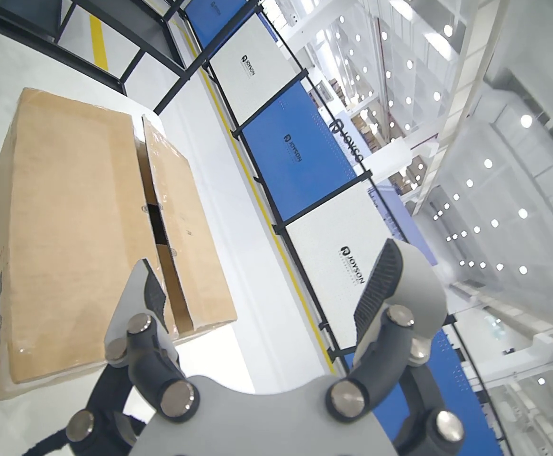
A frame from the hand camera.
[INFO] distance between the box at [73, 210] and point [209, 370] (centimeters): 38
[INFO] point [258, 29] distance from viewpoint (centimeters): 283
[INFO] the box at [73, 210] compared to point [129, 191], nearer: box at [73, 210]
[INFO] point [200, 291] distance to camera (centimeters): 29
